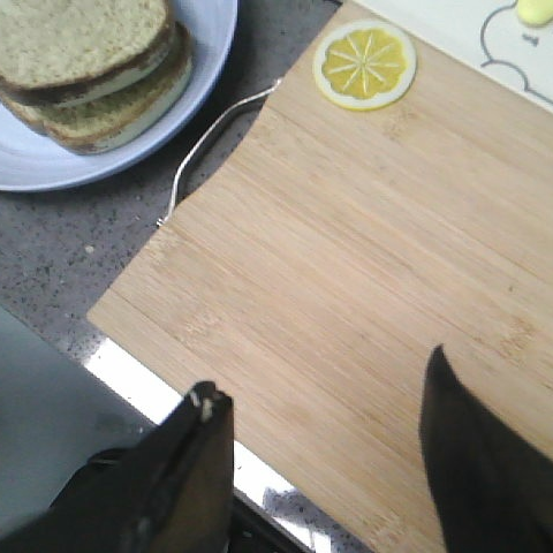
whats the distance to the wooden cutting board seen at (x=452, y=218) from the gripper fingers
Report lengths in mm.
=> About 207mm
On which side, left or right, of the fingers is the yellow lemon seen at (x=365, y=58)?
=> Right
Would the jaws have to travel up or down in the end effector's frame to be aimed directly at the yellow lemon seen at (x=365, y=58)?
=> Up
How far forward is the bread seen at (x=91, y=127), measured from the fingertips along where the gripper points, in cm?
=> About 23.2cm
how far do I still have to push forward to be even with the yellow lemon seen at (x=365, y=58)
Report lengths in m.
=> About 0.252m
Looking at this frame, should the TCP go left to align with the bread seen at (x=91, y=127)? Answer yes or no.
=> Yes
